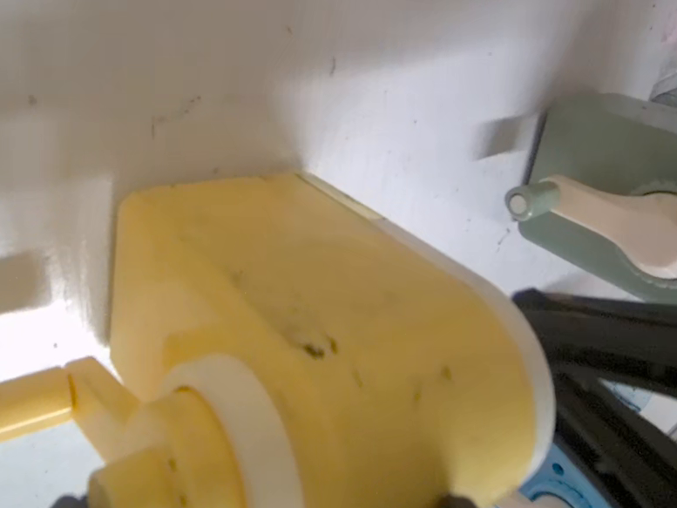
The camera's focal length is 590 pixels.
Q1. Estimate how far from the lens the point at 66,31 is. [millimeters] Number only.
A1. 105

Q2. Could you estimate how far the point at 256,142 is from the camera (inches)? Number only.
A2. 5.9

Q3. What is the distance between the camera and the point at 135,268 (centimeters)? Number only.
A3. 12.7

